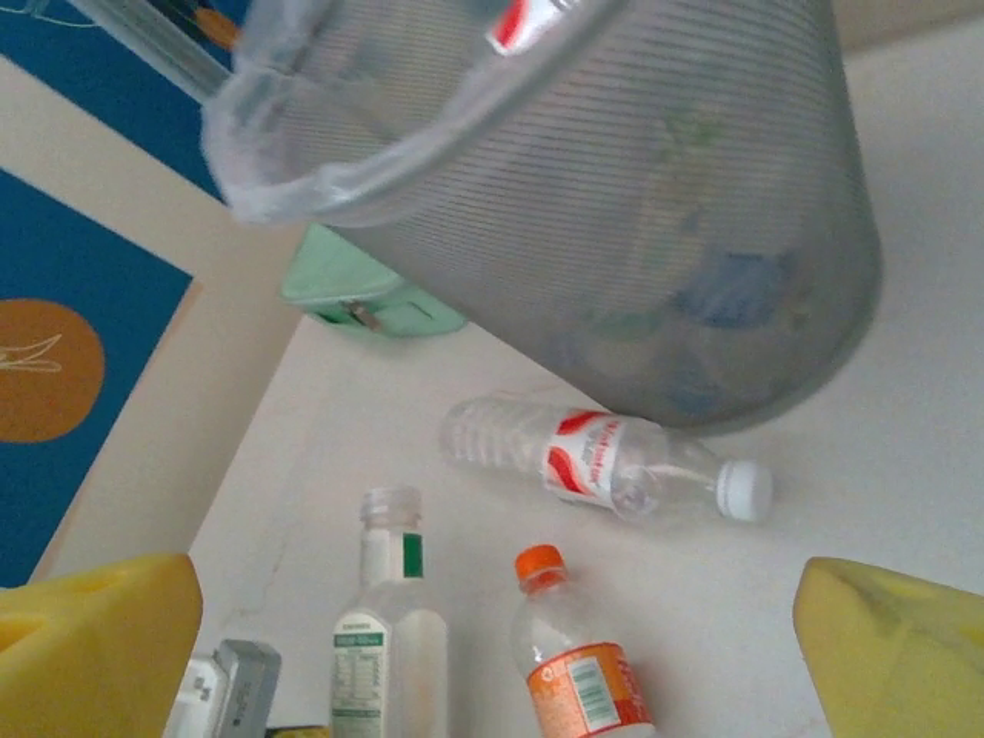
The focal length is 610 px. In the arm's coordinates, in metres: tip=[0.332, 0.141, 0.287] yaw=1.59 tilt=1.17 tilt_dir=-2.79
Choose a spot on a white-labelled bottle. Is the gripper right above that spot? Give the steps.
White-labelled bottle: pixel (623, 465)
Where the gripper would land: (859, 711)
Offset right in the picture ≈ -0.075 m
Offset up in the picture ≈ 0.122 m
Picture right, in the arm's axes = (cos(yaw), sin(yaw)) = (cos(1.59), sin(1.59)) = (-0.019, 1.000)
Picture up, in the arm's axes = (-sin(yaw), cos(yaw)) = (-1.000, -0.019)
Move = offset right × picture right + offset up × picture up = -0.075 × (-0.019, 1.000) + 0.122 × (-1.000, -0.019) = (-0.121, -0.077) m
Goal = tip + move = (0.332, 0.141) + (-0.121, -0.077) = (0.211, 0.064) m
Distance to move = √((-0.121)² + (-0.077)²) = 0.143 m
Lined up (within 0.02 m)? 0.143 ≥ 0.02, so no
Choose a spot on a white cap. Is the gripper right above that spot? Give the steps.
White cap: pixel (743, 483)
Where the gripper would land: (859, 711)
Offset right in the picture ≈ -0.016 m
Offset up in the picture ≈ 0.100 m
Picture right, in the arm's axes = (cos(yaw), sin(yaw)) = (cos(1.59), sin(1.59)) = (-0.019, 1.000)
Picture up, in the arm's axes = (-sin(yaw), cos(yaw)) = (-1.000, -0.019)
Move = offset right × picture right + offset up × picture up = -0.016 × (-0.019, 1.000) + 0.100 × (-1.000, -0.019) = (-0.100, -0.018) m
Goal = tip + move = (0.332, 0.141) + (-0.100, -0.018) = (0.232, 0.123) m
Distance to move = √((-0.100)² + (-0.018)²) = 0.102 m
Lined up (within 0.02 m)? 0.102 ≥ 0.02, so no
